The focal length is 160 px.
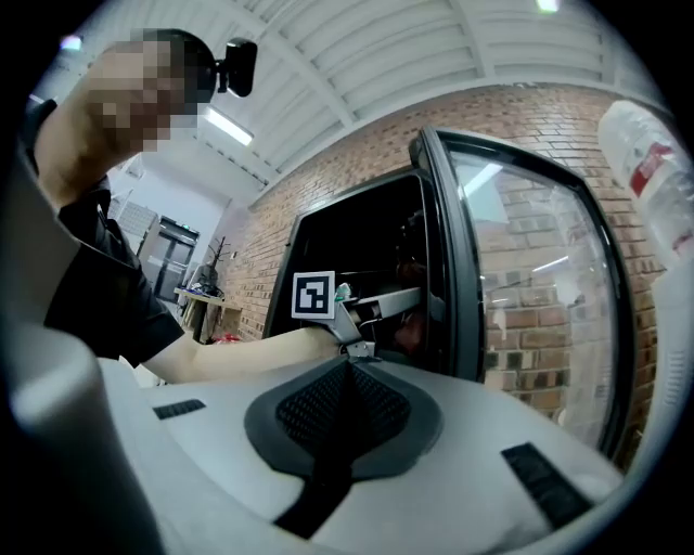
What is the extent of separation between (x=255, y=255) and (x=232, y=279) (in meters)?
0.617

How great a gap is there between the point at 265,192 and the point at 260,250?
1310 mm

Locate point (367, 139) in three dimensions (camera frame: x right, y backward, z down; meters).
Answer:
(0.144, -1.056, -1.057)

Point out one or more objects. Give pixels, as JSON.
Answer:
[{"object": "glass door", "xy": [531, 270]}]

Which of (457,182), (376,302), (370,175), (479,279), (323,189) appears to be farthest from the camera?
(323,189)

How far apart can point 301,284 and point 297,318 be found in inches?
1.88

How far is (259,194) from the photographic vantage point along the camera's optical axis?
2.287 metres

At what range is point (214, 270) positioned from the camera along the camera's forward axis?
2.171 m

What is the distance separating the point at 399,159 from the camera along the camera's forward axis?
2.570 ft

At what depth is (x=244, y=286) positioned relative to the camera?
1469mm

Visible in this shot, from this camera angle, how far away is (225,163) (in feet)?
6.219

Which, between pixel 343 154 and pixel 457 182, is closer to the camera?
pixel 457 182

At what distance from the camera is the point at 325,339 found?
0.227 metres

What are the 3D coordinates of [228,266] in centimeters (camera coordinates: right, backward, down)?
(-179.6, -211.3, -12.5)

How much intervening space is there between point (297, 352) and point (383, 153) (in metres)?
1.142

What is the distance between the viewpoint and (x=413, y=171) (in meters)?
0.247

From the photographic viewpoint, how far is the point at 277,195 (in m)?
1.750

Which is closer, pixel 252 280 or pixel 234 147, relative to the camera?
pixel 252 280
